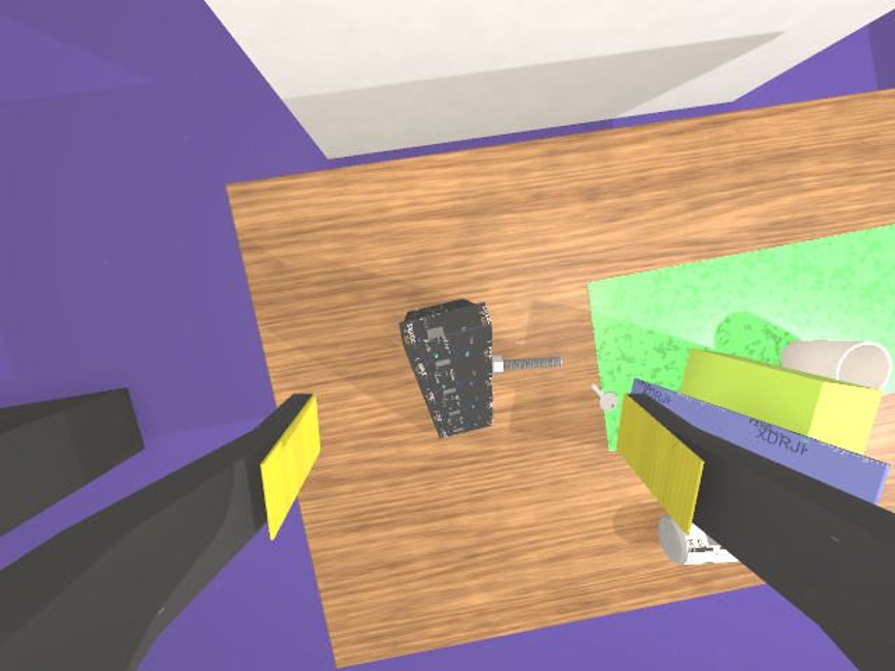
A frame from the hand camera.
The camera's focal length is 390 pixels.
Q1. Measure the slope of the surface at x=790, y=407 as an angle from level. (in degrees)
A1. 90°

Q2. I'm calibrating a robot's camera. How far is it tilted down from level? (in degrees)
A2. 81°

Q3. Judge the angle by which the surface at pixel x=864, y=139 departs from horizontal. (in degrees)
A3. 0°

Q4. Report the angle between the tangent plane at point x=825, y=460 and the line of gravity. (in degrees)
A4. 20°

